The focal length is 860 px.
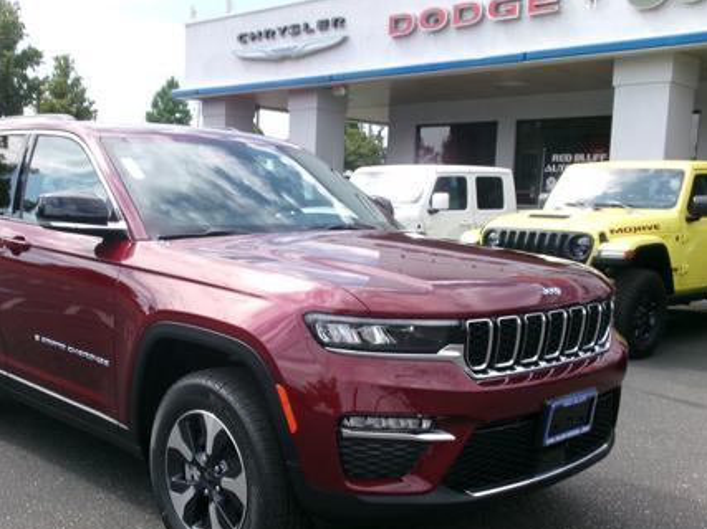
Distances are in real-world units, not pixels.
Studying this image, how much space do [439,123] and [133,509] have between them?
59.5 ft

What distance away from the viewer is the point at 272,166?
4418 mm

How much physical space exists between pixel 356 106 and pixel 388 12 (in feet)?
16.8

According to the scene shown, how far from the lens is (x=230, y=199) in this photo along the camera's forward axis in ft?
13.1

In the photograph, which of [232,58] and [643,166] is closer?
[643,166]

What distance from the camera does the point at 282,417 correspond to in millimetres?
2880

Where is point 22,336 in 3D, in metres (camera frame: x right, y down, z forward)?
(-1.64, 0.36, 4.21)

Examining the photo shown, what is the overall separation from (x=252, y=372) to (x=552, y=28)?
43.8ft

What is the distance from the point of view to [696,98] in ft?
54.9

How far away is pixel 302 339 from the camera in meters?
2.86

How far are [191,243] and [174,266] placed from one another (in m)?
0.19

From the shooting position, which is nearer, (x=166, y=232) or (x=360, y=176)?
(x=166, y=232)

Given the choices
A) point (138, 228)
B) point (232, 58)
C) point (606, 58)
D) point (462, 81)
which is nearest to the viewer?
point (138, 228)

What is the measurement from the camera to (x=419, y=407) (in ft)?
9.18

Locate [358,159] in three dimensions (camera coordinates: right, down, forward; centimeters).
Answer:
(41, -915, 7607)

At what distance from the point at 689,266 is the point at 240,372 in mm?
6799

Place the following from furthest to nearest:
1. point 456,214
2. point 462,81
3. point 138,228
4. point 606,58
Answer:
1. point 462,81
2. point 606,58
3. point 456,214
4. point 138,228

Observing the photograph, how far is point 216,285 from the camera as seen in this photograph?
3190 millimetres

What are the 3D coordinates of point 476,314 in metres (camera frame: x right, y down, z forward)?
(0.41, 0.17, 2.91)

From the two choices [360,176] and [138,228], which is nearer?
[138,228]

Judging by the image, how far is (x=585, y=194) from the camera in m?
9.35

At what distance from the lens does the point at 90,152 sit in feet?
13.0

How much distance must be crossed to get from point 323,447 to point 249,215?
4.78 ft
